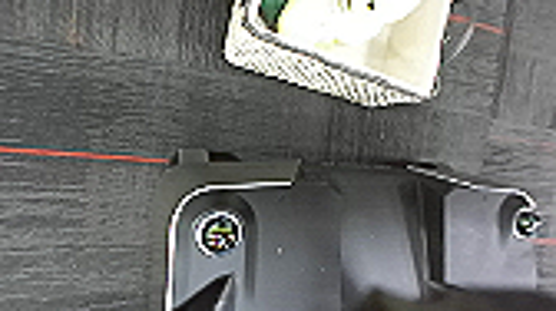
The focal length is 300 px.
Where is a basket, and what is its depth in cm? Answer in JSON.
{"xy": [395, 81], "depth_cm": 53.3}
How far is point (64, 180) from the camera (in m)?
0.53
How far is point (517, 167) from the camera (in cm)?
94.8
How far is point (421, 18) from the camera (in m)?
0.60
